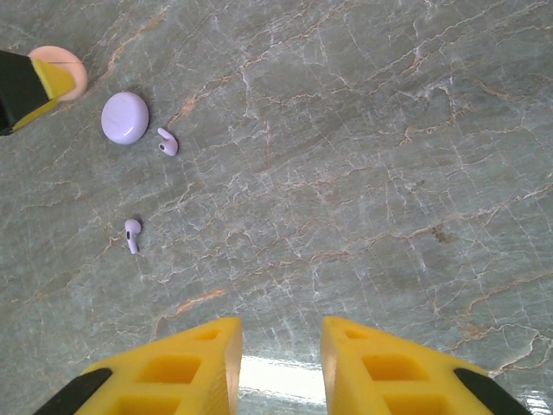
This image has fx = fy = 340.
**Question:** Does the lilac case at 125,118 appear on the left or right relative to the tool tip?
**Answer:** Left

**Question:** From the camera, how far is the lilac case at 125,118 (inches)?
**Answer:** 12.2in

